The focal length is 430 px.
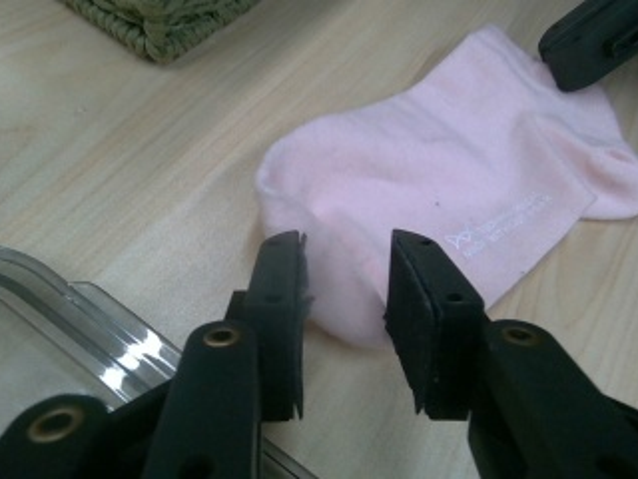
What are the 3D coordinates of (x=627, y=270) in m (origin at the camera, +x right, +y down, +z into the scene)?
(0.111, 0.011, 0.158)

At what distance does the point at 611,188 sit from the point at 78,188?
0.638 ft

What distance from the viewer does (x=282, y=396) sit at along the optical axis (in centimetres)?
7.3

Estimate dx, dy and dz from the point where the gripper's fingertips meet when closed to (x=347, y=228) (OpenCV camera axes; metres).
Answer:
(0.002, -0.010, 0.002)

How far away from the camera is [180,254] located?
11.9 centimetres

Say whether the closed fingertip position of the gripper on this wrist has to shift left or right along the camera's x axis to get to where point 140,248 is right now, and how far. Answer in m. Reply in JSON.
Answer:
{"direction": "left", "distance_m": 0.055}

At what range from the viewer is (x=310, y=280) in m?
0.099

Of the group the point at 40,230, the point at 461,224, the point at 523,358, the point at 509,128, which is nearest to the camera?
the point at 523,358

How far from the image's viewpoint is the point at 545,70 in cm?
20.1

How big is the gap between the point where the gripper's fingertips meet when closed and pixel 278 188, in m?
0.027

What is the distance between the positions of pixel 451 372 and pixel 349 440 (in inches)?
1.81

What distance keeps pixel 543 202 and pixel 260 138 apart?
106 mm

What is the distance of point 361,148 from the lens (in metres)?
0.132

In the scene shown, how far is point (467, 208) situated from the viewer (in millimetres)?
141

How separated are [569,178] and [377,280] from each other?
0.110m

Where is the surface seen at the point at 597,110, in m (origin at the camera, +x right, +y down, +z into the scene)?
(0.127, -0.059, 0.201)

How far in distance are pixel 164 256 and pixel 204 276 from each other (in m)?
0.012

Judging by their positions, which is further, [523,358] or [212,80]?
[212,80]

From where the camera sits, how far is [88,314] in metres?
0.103

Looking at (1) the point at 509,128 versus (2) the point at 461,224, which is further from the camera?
(1) the point at 509,128

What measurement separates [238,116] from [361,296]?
79 millimetres

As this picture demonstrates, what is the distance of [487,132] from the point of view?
173 mm

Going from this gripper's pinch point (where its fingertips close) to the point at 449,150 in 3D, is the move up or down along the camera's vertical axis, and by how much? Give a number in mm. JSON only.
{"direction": "up", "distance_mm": 38}

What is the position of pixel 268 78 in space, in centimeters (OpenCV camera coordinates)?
(-1.9, -5.8, 15.6)

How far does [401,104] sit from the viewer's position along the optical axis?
0.163 meters

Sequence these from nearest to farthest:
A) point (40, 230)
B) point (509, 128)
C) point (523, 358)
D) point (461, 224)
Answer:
point (523, 358), point (40, 230), point (461, 224), point (509, 128)

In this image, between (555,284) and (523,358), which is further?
(555,284)
